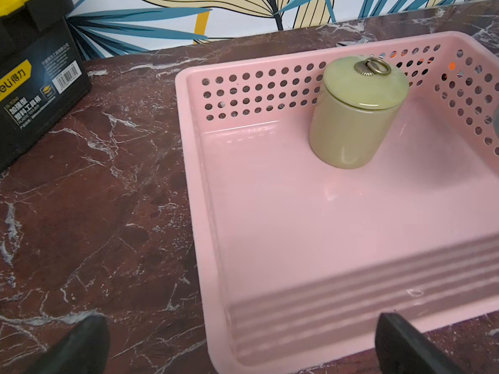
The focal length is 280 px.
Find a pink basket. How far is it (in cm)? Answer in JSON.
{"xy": [439, 234], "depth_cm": 27.2}
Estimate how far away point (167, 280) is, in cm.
24.9
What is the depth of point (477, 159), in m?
0.32
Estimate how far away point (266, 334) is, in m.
0.22
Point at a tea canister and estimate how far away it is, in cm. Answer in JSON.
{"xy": [363, 90], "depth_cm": 25.4}
